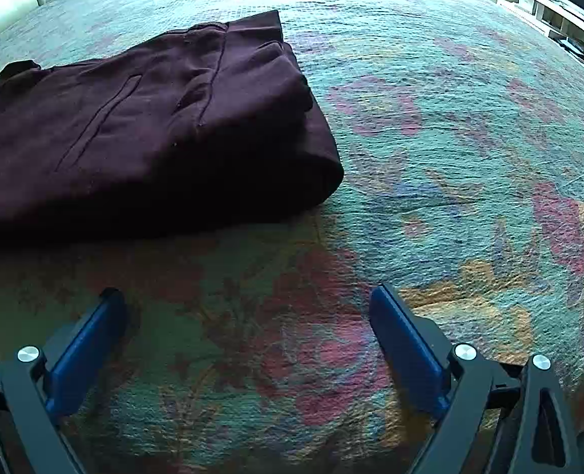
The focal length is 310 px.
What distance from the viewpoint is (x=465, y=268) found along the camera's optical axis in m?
0.13

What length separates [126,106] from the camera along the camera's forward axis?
0.501 ft

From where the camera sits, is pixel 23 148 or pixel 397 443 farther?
pixel 23 148

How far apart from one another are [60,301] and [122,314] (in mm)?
45

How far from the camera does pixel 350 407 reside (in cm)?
10.0

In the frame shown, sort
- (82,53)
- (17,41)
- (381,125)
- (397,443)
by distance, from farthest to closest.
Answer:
(17,41)
(82,53)
(381,125)
(397,443)

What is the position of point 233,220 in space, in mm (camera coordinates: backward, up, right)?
(-145, 8, -27)

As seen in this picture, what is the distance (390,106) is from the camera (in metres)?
0.21

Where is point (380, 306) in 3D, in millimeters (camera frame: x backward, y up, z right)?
(-111, -26, 33)

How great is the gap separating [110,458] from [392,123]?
0.787ft

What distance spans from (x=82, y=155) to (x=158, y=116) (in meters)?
0.04

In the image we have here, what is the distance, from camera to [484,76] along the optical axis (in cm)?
26.2

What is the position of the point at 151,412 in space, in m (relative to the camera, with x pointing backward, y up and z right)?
(-0.095, -0.067, -0.049)

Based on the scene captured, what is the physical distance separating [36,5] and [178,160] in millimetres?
1690

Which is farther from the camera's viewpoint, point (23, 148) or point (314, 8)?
point (314, 8)

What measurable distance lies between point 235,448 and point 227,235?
0.09 m

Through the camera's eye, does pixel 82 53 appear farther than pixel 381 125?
Yes

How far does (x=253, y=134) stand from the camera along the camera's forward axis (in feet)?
0.40

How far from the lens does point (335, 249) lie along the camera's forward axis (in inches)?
5.48

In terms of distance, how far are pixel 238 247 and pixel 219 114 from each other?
0.06 m

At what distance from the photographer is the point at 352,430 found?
0.311 ft

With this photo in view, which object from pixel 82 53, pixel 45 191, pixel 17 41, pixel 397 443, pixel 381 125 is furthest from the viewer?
pixel 17 41

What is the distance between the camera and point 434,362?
0.252ft
